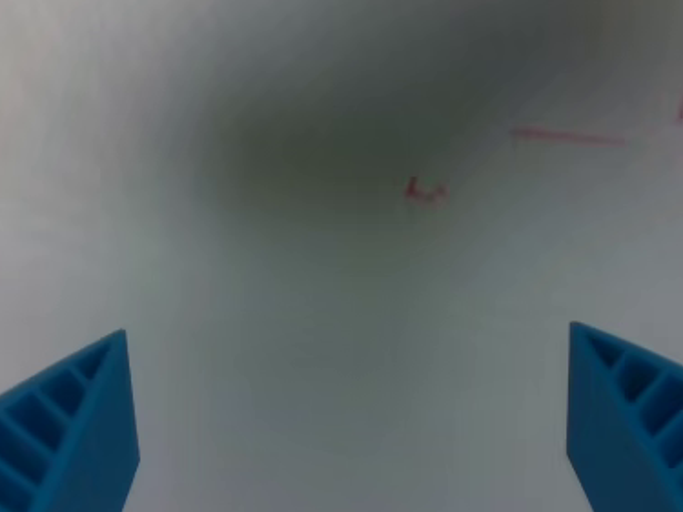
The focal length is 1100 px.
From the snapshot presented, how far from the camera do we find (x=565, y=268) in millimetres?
344

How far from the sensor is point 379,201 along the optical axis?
335mm

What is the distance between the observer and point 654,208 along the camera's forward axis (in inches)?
13.30

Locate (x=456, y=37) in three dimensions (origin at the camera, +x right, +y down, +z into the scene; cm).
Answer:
(3.3, -6.3, 31.9)

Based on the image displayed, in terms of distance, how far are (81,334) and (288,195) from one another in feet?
0.263

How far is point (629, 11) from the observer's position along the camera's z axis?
1.043 feet

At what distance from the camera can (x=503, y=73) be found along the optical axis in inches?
12.72

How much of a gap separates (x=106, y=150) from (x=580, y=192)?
14.2 cm

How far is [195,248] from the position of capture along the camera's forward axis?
340 mm

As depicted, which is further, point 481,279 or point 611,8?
point 481,279

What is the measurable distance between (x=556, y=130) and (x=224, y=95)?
0.322ft

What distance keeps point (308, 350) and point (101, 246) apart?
7.2 cm

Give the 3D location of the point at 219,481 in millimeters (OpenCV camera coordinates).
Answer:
(-41, 76, 367)

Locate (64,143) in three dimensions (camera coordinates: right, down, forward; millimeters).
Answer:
(-82, -33, 328)

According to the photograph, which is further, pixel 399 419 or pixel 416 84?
pixel 399 419

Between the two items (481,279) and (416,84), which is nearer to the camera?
(416,84)

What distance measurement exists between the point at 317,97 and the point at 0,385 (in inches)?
5.44

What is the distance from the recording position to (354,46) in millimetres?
320

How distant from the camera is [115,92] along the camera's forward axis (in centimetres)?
32.3

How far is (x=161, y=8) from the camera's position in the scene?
1.034 feet

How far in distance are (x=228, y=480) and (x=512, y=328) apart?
0.351 feet
